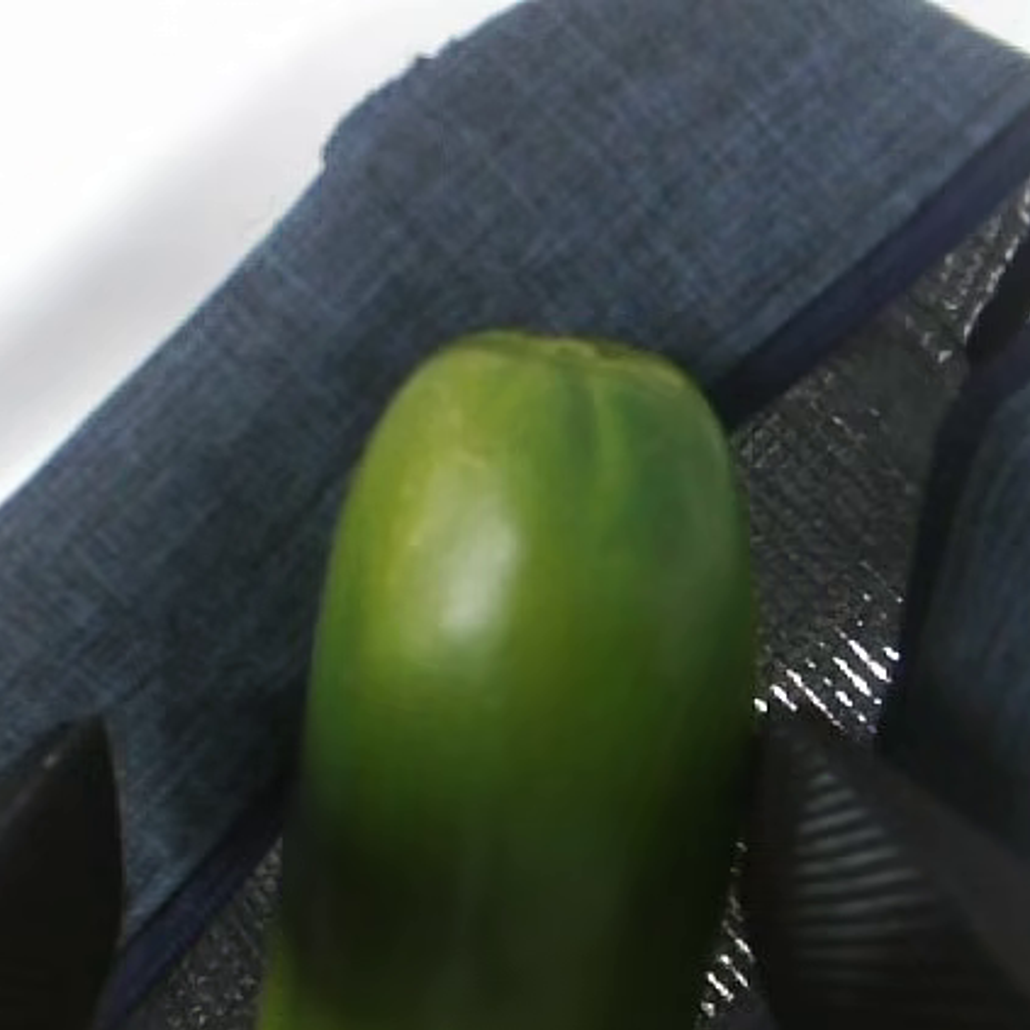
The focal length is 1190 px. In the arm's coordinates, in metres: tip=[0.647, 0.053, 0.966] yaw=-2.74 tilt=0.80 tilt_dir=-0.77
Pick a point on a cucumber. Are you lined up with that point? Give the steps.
Cucumber: pixel (512, 729)
Where the gripper would land, going straight down: (432, 790)
Error right in the image ≈ 0.012 m
Error up in the image ≈ 0.003 m
Image right, in the arm's axes = (cos(yaw), sin(yaw)) = (cos(-2.74), sin(-2.74)) = (-0.920, -0.391)
Image up, in the arm's axes = (-sin(yaw), cos(yaw)) = (0.391, -0.920)
Move = error right × image right + error up × image up = 0.012 × (-0.920, -0.391) + 0.003 × (0.391, -0.920) = (-0.010, -0.007) m
New position = tip + move = (0.647, 0.053) + (-0.010, -0.007) = (0.637, 0.046) m
Length of the move = √((-0.010)² + (-0.007)²) = 0.012 m
Lined up (within 0.02 m)? 0.012 < 0.02, so yes
